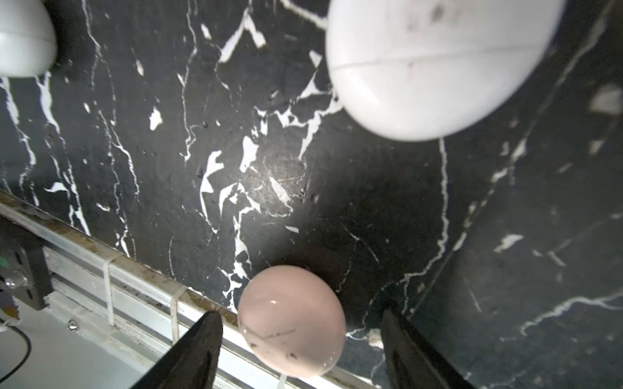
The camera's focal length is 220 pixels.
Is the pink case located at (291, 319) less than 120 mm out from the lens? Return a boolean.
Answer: true
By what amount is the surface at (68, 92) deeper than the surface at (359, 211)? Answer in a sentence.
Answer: My estimate is 27 mm.
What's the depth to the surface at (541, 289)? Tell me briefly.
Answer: Looks like 76 mm.
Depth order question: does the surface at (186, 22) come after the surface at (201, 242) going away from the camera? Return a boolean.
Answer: false
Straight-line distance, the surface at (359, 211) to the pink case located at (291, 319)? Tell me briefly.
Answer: roughly 48 mm
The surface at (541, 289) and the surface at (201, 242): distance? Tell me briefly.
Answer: About 144 mm apart.
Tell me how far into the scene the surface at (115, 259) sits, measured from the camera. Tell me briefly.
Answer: Depth: 147 mm.
